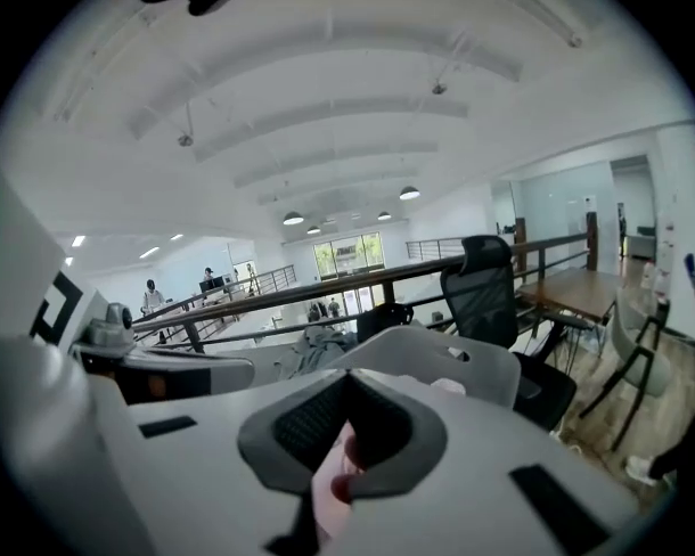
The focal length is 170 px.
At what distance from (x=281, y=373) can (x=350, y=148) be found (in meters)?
4.528

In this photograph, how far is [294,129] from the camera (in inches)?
100.51

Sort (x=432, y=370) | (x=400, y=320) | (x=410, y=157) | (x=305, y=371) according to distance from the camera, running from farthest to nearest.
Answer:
1. (x=410, y=157)
2. (x=400, y=320)
3. (x=305, y=371)
4. (x=432, y=370)

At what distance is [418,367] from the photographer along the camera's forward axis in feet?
1.026

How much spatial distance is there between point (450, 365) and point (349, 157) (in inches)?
189.73

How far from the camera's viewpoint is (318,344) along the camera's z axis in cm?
60.2

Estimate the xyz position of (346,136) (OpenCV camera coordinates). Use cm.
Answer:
(-2.3, -301.9, 305.9)

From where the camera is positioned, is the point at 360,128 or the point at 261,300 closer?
the point at 261,300

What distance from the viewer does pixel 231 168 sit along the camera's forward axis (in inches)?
117.92

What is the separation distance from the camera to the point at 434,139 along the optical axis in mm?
3348

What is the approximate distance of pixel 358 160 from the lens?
154.83 inches

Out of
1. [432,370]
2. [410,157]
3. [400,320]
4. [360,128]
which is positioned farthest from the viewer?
[410,157]

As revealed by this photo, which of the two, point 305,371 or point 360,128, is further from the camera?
point 360,128

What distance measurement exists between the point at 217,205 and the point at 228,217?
1.384 ft

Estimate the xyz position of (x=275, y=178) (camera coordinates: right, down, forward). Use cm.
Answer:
(-188.7, -260.5, 394.5)

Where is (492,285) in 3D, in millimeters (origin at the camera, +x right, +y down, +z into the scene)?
(709, 33, 686)

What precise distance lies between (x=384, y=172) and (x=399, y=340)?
18.800 feet

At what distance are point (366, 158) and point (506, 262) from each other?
14.644 feet

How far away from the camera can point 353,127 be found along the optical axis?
2809mm

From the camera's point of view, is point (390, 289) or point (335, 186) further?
point (335, 186)

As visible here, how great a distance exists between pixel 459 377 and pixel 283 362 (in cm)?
52.1

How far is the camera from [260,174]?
362.2 cm

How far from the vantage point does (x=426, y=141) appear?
3456 millimetres
